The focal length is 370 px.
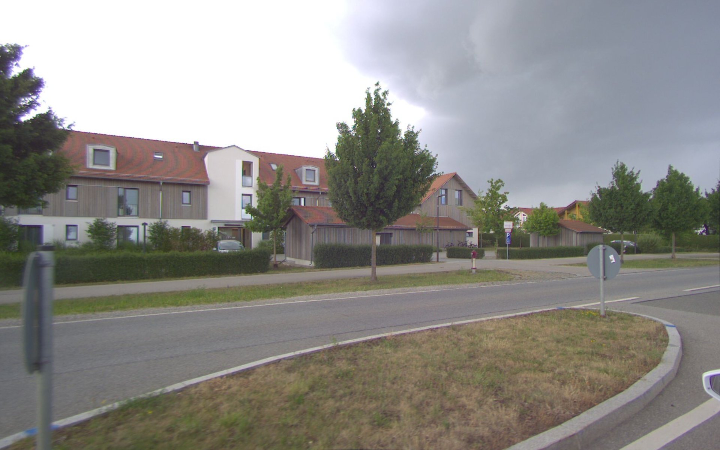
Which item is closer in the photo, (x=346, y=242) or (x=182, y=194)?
(x=346, y=242)

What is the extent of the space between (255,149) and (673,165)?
3675cm

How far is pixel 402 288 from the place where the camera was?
10.0 m

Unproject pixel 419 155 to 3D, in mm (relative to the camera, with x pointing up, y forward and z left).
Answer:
(2558, 13628, -2095)

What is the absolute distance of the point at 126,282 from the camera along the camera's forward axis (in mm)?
13409

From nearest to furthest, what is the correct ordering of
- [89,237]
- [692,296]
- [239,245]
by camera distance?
[692,296]
[239,245]
[89,237]

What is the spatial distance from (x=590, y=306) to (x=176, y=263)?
15.9 meters

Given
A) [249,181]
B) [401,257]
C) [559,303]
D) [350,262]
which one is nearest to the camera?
[559,303]

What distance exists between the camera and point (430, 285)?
10600 mm

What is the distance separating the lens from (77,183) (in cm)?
2739

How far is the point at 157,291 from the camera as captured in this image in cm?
1091

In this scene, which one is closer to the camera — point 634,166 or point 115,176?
point 634,166

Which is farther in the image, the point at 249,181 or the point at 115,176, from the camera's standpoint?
the point at 249,181

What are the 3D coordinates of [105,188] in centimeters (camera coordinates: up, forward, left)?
(290, 2821, 1967)

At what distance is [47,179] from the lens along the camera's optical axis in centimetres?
943

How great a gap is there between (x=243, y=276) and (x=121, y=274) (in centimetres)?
513

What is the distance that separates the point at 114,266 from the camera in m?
15.4

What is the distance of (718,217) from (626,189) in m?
17.3

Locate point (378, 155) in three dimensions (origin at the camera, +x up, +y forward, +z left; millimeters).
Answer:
(2436, 12915, -534)

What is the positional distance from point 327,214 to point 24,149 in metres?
14.2

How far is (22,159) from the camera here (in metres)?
8.62

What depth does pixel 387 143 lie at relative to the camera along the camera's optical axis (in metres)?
13.1

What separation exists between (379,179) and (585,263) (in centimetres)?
780
